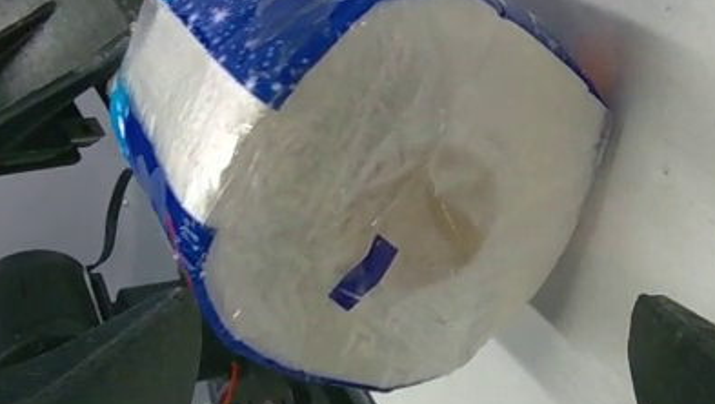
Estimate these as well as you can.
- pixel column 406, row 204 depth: 7.0 inches
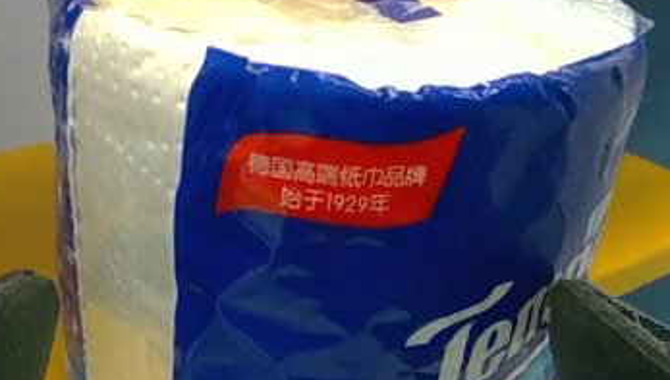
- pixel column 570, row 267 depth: 5.7 inches
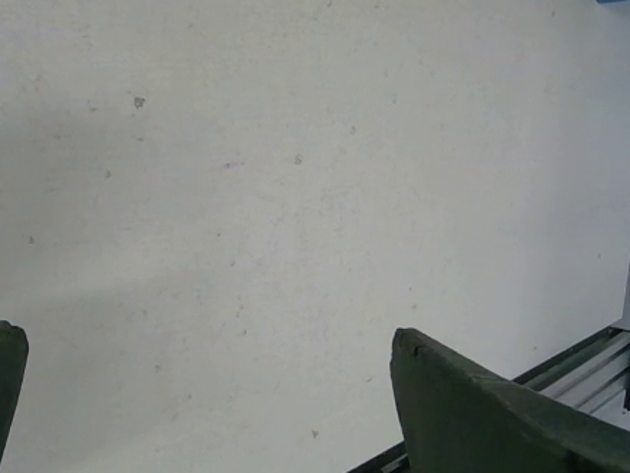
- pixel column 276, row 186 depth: 12.0 inches
